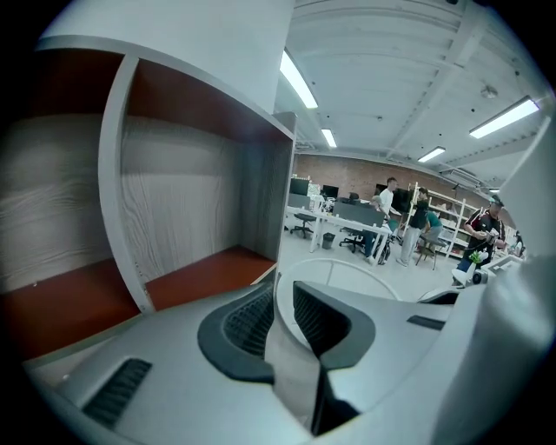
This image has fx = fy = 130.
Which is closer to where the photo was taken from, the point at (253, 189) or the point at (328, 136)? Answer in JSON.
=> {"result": "point at (253, 189)"}
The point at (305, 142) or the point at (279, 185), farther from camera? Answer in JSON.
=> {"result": "point at (305, 142)"}
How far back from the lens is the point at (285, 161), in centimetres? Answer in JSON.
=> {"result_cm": 24.9}
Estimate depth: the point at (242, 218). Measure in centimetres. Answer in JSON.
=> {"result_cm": 33.7}
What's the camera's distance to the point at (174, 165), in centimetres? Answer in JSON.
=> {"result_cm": 17.1}
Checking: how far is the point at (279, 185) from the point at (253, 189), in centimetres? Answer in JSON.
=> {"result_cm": 7.1}
